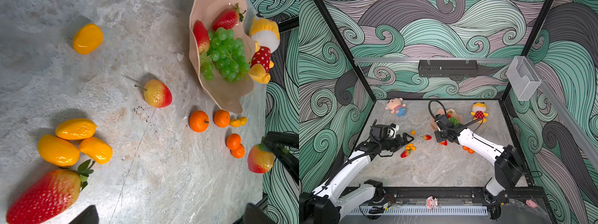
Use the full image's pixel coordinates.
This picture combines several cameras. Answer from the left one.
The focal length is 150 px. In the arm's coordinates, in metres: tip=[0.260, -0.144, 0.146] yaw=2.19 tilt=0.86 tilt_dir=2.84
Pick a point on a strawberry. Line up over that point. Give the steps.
Strawberry: at (260, 159)
Going straight down, the gripper lands at: (95, 167)
Gap right in the picture ≈ 0.187 m
Gap up in the picture ≈ 0.002 m
Picture right, in the arm's axes = (cos(yaw), sin(yaw)) = (cos(2.19), sin(2.19)) = (-0.580, 0.814)
Picture up, in the arm's axes = (-sin(yaw), cos(yaw)) = (-0.814, -0.580)
Move = gap right × picture right + gap up × picture up = 0.187 × (-0.580, 0.814) + 0.002 × (-0.814, -0.580) = (-0.110, 0.151) m
Goal = tip + move = (0.260, -0.144) + (-0.110, 0.151) = (0.150, 0.007) m
Distance to move = √((-0.110)² + 0.151²) = 0.187 m
Lined up already (within 0.02 m)? 0.187 ≥ 0.02, so no
